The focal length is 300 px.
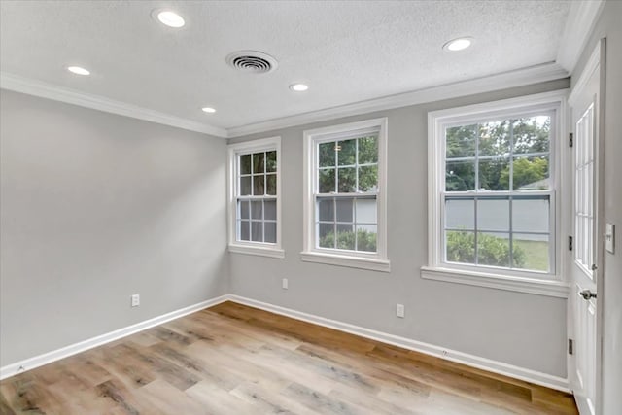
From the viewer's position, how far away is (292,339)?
3.12 meters

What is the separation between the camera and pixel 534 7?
1.60 m

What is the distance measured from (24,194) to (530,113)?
4237 millimetres

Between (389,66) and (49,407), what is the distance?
3.43 metres

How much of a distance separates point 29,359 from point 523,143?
4515 millimetres

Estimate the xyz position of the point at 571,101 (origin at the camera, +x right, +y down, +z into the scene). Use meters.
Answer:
(1.83, -0.74, 2.12)

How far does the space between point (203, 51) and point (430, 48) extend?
1.52 meters

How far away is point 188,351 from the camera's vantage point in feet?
9.45

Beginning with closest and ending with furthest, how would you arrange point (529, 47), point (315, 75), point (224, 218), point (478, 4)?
point (478, 4)
point (529, 47)
point (315, 75)
point (224, 218)

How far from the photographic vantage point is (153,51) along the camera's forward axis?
205cm

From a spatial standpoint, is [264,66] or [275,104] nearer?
[264,66]

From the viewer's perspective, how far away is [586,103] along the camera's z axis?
182cm

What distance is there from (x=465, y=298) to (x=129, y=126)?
3752mm

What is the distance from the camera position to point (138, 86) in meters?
2.68

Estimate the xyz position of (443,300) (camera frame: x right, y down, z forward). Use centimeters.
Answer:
(120, 85, 274)

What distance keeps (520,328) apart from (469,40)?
2190 mm

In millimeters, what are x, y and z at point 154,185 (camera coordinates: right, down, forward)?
(-1810, -258, 3494)

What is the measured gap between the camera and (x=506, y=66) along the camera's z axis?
227 centimetres

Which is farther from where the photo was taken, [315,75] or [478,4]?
[315,75]

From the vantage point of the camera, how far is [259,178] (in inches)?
165

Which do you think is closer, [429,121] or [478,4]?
[478,4]

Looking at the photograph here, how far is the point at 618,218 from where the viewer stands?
1.25m

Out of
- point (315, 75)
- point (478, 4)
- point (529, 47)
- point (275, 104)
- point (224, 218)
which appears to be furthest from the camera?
point (224, 218)
